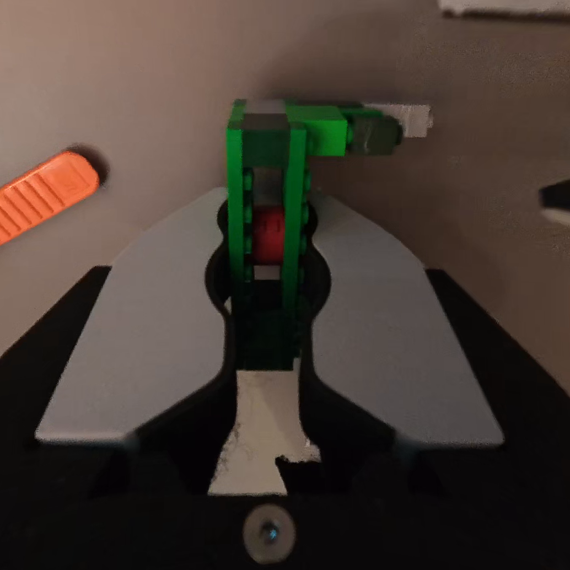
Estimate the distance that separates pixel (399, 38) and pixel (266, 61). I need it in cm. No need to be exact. 4 cm
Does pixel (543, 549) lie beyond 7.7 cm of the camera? No
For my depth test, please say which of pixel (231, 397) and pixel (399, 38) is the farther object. Pixel (399, 38)
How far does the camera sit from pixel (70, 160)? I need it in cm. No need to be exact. 13 cm
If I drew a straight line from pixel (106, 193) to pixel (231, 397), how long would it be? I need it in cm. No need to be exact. 10 cm
